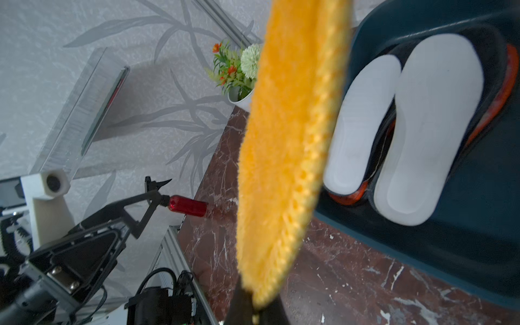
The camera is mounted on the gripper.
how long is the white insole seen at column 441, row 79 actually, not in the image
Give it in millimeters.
about 232 mm
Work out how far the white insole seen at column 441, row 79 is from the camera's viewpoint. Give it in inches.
about 9.1 in
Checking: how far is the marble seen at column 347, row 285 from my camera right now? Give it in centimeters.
about 27.4 cm
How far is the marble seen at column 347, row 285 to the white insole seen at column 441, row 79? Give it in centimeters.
about 28.9 cm
